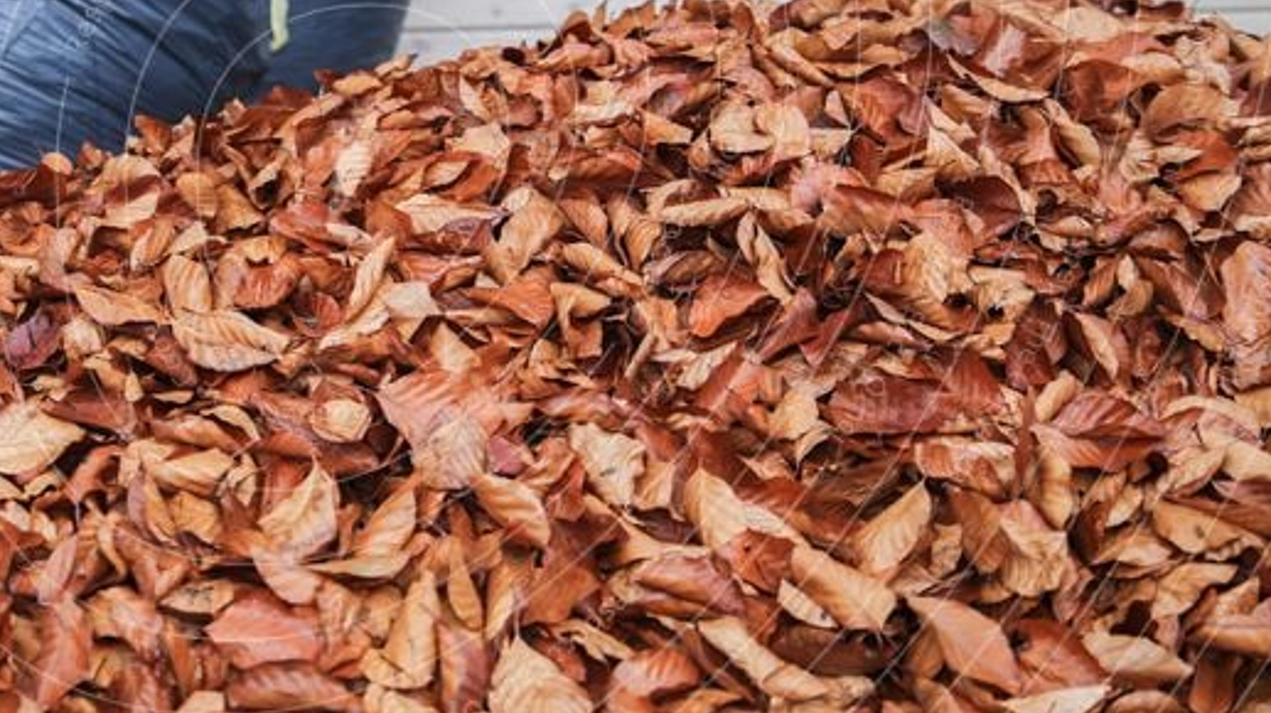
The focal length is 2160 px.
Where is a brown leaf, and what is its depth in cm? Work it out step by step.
Position in the image: (967, 640)
Opposite edges: (908, 596), (1019, 684)
Span in pixels = √((1019 - 908)² + (684 - 596)²) = 142 px
Actual span ≈ 8.3 cm
Distance from the camera = focal length · actual span / span in pixels = 2160 · 8.3 / 142 = 126.3 cm
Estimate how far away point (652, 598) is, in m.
1.29
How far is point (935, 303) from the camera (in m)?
1.43
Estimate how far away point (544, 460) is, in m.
1.35
